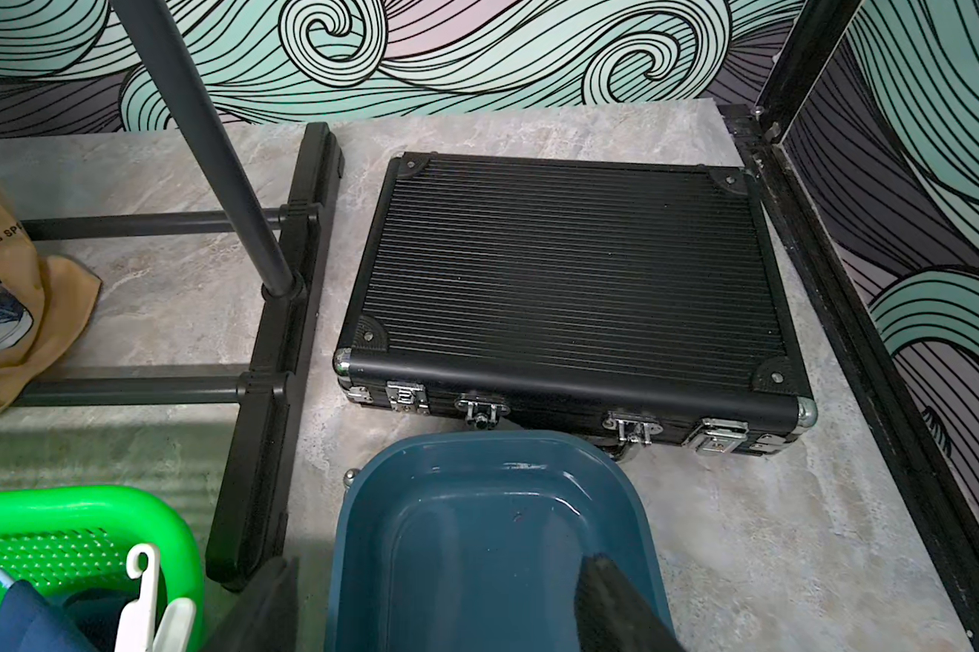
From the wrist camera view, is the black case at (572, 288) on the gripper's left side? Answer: nope
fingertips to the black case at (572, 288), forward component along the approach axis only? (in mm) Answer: 251
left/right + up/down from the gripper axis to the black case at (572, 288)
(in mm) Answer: right: 98 / down: 62
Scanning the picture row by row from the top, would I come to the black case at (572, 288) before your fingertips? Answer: yep
